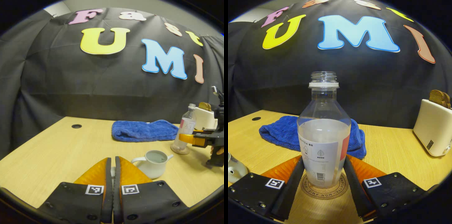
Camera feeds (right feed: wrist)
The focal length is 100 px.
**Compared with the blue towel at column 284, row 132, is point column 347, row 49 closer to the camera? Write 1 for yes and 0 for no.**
0

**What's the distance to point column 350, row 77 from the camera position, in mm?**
About 400 millimeters

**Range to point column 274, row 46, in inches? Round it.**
About 15 inches

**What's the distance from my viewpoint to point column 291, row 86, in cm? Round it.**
About 47 centimeters

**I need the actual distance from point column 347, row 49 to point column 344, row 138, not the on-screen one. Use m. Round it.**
About 0.43 meters

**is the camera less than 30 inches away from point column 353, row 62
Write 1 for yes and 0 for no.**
1

